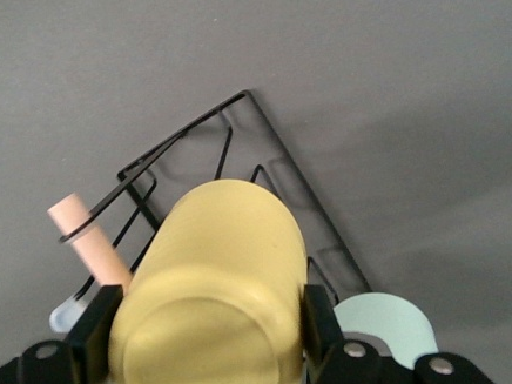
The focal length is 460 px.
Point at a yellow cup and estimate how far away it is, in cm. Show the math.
Position in the image: (208, 350)
Edges: (122, 302), (299, 311)
Size in pixels = sqrt((299 - 122)^2 + (311 - 302)^2) = 177 px
True size: about 5.3 cm
Depth = focal length * true size / size in pixels = 460 * 5.3 / 177 = 13.8 cm
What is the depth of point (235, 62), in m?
0.35
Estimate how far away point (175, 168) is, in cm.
37.9
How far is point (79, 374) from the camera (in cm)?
12.1
